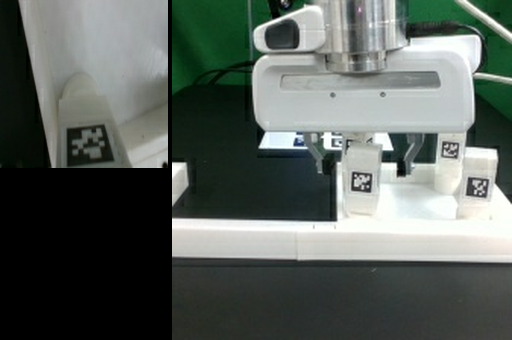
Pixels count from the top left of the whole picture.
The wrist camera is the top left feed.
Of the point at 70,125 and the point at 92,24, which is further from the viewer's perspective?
the point at 92,24

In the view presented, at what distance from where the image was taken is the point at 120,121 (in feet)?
0.497

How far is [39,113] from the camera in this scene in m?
0.144

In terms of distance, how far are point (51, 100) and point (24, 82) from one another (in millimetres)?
28

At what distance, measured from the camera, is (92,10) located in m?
0.133

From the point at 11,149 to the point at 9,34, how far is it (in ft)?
0.183

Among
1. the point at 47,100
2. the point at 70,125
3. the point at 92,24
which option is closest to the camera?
the point at 70,125

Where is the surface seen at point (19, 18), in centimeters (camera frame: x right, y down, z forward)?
(-4.9, -2.8, 12.9)

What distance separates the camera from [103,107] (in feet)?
0.340

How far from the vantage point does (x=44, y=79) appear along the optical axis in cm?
11.4

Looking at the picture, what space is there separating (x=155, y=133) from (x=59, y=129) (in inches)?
3.13

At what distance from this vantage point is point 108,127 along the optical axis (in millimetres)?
90

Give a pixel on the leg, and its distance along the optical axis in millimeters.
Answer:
(89, 146), 80 millimeters

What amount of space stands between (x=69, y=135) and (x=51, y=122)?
0.111 ft

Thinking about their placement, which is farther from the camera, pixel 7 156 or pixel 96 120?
pixel 7 156

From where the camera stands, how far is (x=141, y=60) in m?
0.144

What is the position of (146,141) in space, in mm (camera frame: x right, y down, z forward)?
(47, 24, 130)

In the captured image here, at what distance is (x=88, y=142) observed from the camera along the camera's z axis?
0.083m
